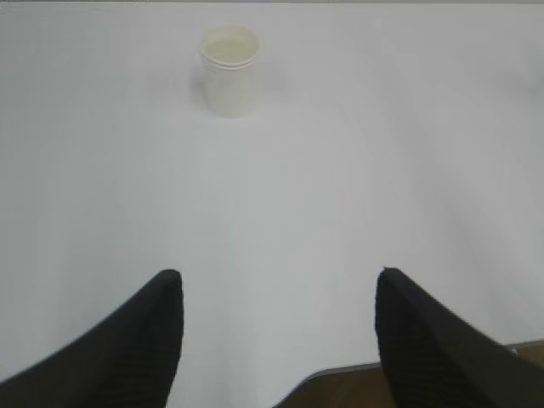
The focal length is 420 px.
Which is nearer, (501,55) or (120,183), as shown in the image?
(120,183)

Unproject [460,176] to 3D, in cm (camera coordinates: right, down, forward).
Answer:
(21.8, -1.6, 48.7)

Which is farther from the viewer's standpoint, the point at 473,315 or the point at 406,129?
the point at 406,129

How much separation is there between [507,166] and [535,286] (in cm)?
15.7

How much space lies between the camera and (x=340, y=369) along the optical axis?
13.60 inches

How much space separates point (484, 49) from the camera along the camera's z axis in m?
0.648

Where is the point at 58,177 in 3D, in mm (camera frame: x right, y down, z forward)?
(-223, -14, 439)

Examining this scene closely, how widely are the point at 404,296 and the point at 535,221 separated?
1.425ft

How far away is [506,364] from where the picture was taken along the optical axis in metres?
0.073

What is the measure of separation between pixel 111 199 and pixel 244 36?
0.231 meters

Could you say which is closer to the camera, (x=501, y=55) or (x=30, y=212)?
(x=30, y=212)

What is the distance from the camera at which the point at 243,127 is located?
1.669 feet

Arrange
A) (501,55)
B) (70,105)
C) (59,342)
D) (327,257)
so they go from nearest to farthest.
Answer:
1. (59,342)
2. (327,257)
3. (70,105)
4. (501,55)

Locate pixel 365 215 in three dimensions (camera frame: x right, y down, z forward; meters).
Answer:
(0.099, 0.027, 0.442)

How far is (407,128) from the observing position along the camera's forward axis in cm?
52.9

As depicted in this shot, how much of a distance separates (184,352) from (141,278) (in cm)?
7.9

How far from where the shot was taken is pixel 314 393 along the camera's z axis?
1.093ft

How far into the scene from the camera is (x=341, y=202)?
450 mm

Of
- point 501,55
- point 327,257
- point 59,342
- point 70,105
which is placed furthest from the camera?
point 501,55

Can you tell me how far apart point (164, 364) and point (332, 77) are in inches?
20.82

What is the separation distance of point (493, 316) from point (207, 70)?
14.77 inches

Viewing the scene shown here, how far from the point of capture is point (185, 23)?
62.4cm

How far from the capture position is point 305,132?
1.682 ft
